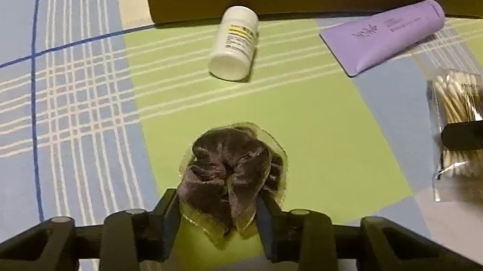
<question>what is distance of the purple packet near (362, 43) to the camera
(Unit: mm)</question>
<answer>about 236mm</answer>
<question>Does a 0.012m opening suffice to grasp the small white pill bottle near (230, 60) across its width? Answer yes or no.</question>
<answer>no</answer>
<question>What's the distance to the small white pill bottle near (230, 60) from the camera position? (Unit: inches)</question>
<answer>about 8.1in</answer>
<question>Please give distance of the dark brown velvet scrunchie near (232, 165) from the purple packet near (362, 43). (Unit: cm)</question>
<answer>about 15.3cm</answer>
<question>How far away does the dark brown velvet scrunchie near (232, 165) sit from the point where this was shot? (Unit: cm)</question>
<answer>about 14.9cm</answer>
